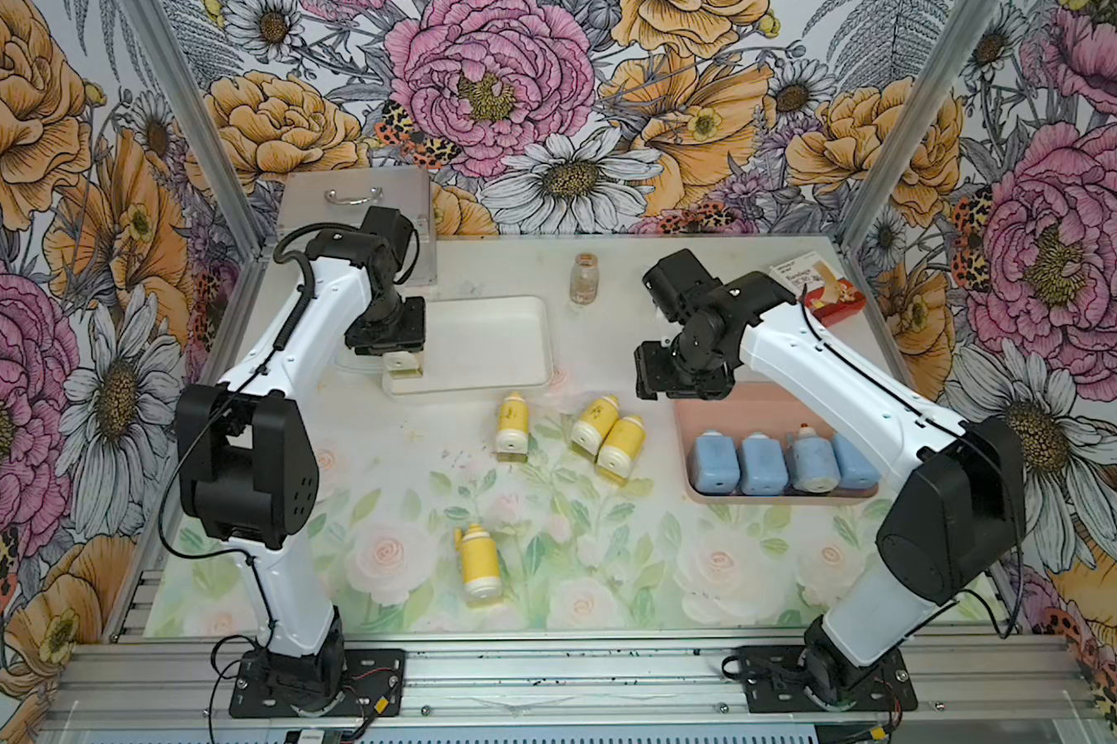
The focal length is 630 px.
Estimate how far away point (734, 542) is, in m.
0.879
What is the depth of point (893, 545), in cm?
49.3
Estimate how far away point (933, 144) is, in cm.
102.8
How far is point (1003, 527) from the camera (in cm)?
48.4
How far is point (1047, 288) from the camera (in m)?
0.808
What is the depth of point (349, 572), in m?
0.839
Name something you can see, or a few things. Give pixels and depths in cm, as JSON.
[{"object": "aluminium rail frame", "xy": [1067, 675], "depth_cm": 78.3}, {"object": "small glass bottle", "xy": [584, 283], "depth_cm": 112.7}]
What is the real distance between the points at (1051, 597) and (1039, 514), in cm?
10.2
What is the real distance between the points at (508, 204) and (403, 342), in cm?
48.3
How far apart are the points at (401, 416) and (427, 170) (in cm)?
45.2
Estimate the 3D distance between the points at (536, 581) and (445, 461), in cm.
21.9
